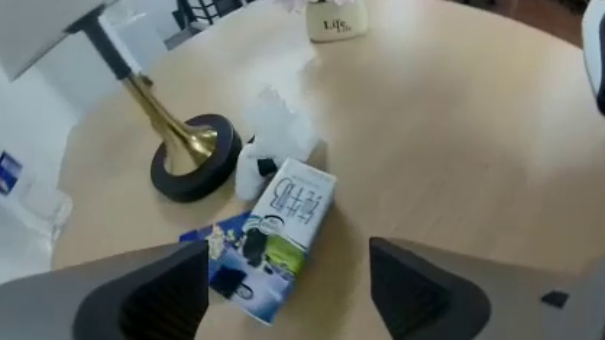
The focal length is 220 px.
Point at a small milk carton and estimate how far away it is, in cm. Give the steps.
Position in the image: (281, 226)
Opposite edges: (243, 224), (307, 253)
Apparent span = √((307 - 243)² + (253 - 224)²) = 70 px
True span ≈ 4.9 cm
Distance from the camera = focal length × true span / apparent span = 220 × 4.9 / 70 = 15.4 cm
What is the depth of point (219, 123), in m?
0.284
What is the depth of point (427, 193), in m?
0.180
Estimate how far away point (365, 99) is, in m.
0.276
